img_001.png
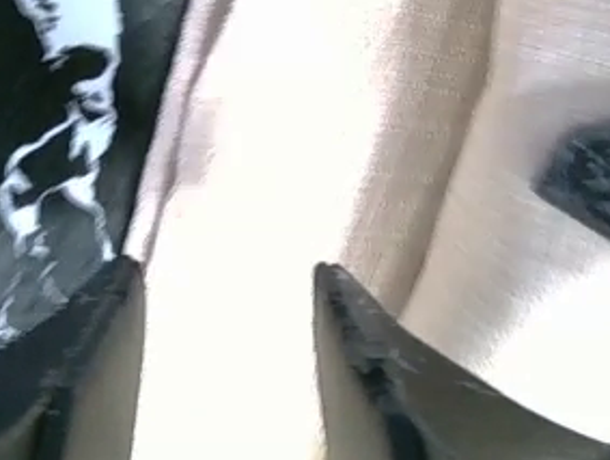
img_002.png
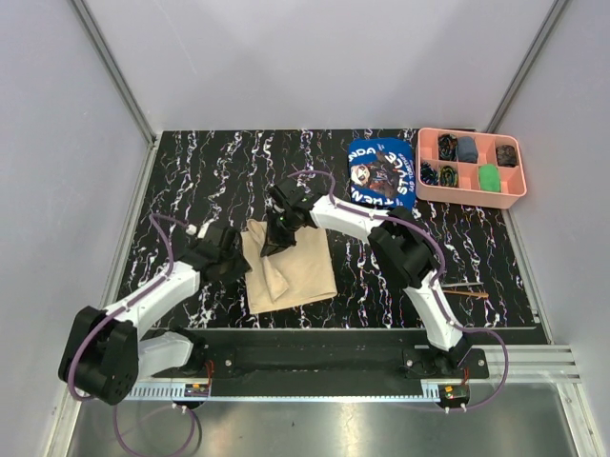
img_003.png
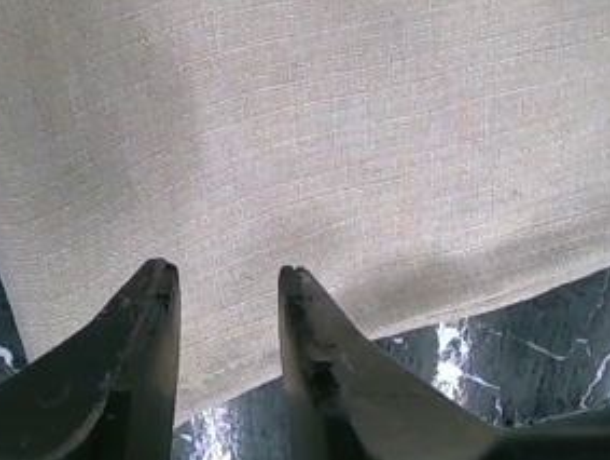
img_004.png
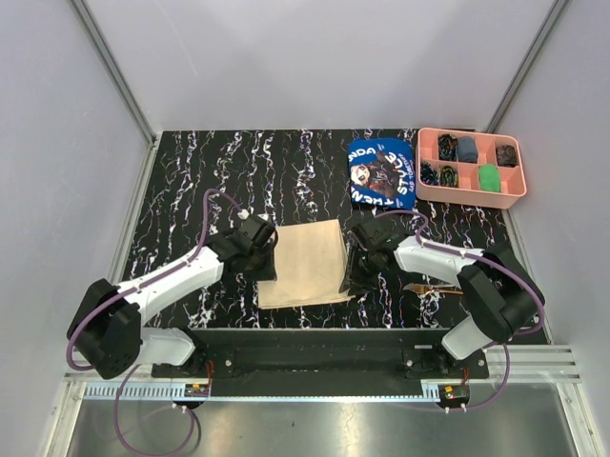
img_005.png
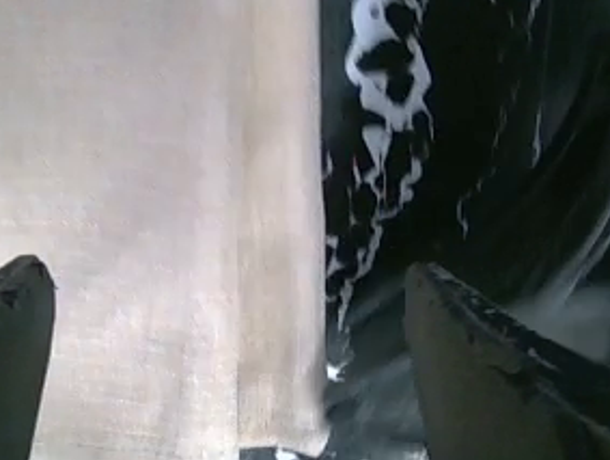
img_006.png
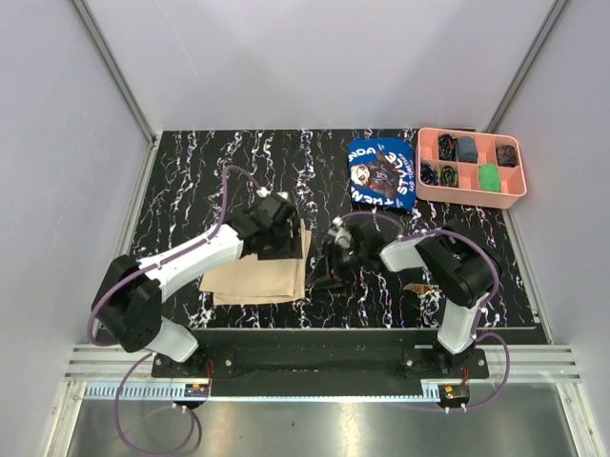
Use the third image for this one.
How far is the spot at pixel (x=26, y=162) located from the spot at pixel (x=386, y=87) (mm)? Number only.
84
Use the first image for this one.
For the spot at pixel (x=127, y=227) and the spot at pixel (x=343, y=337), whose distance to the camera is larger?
spot at pixel (x=127, y=227)
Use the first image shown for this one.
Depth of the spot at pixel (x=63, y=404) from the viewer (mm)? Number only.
84
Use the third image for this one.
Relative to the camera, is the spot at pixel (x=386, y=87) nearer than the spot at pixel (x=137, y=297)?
no
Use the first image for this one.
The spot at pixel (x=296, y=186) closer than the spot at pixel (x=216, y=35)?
no
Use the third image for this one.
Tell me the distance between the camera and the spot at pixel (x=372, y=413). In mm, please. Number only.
84
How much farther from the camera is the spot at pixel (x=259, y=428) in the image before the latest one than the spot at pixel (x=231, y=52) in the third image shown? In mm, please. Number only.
96
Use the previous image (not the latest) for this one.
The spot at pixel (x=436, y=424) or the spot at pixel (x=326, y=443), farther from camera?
spot at pixel (x=326, y=443)
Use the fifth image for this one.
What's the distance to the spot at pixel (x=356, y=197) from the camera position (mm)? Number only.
253
